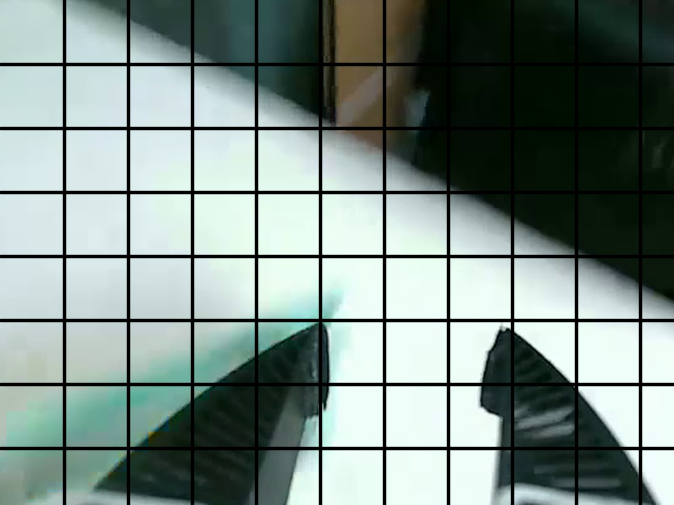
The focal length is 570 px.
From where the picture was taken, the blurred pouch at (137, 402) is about 36 cm away.
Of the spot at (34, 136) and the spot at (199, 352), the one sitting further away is the spot at (34, 136).
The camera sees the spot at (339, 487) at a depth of 35 cm.
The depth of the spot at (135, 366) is 37 cm.
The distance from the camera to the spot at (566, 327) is 43 cm.
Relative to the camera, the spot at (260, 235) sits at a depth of 45 cm.
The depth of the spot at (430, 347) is 41 cm.
